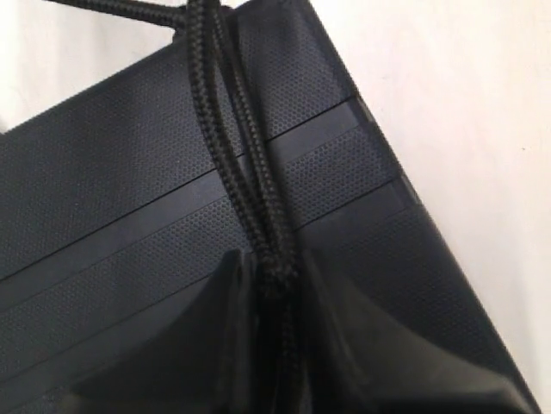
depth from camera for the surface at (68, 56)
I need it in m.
0.247 metres
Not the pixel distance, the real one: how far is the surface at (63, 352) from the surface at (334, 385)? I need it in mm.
136 millimetres
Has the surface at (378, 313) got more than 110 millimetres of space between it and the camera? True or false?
false
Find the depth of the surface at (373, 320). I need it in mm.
78 millimetres
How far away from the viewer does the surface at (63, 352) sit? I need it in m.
0.165 metres
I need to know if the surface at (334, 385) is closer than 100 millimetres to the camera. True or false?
true
